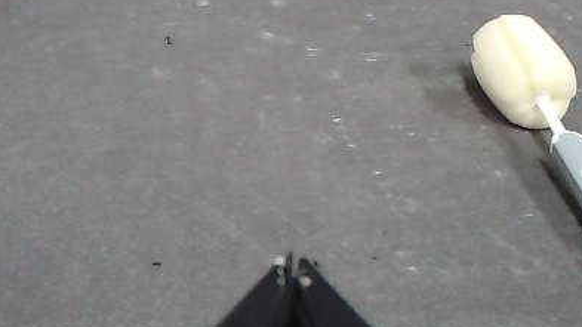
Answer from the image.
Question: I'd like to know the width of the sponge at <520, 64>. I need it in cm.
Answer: Somewhere near 5.0 cm.

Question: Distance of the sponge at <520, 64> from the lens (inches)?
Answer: Close to 15.9 in.

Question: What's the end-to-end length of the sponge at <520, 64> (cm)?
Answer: close to 7.7 cm

